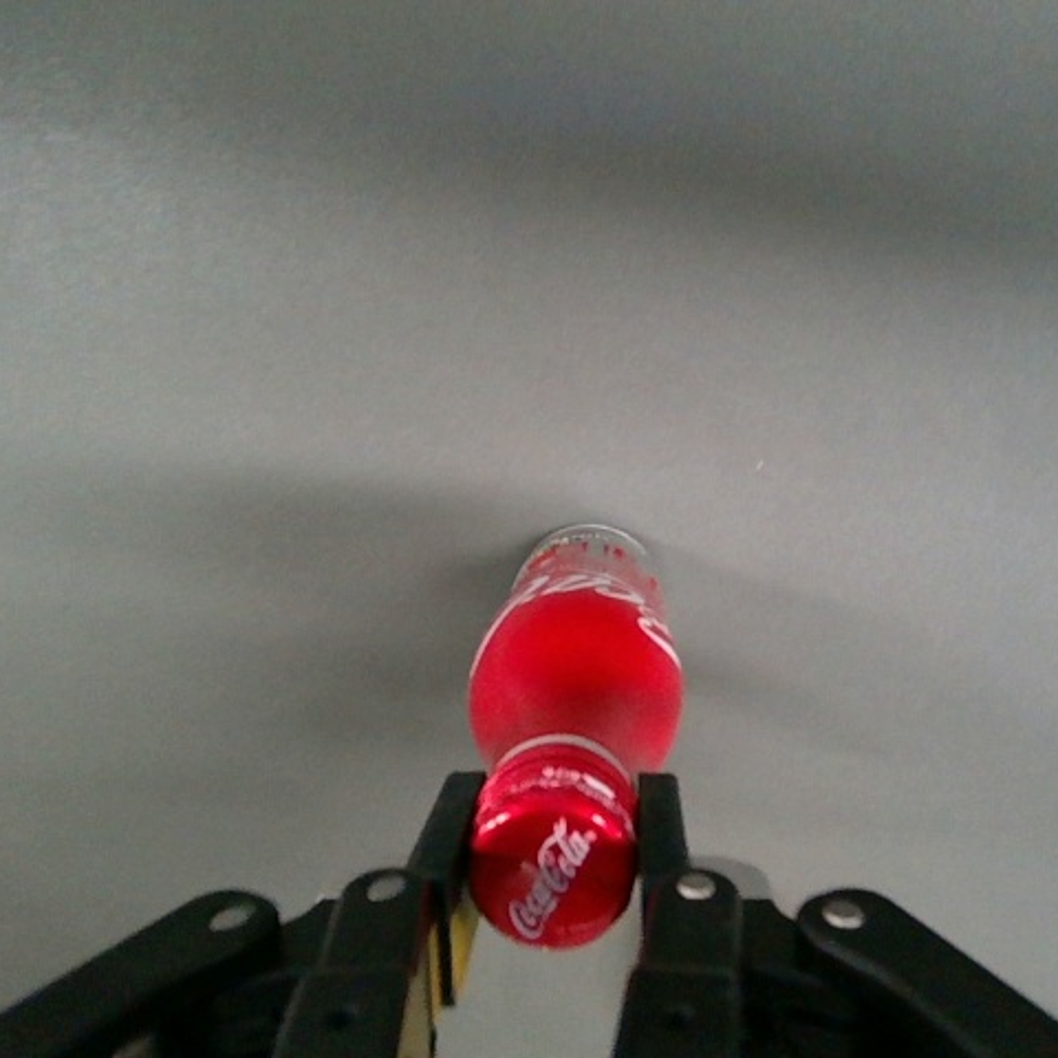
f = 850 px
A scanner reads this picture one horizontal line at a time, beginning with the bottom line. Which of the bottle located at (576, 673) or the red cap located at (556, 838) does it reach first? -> the red cap
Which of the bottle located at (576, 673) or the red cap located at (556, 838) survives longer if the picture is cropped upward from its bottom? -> the bottle
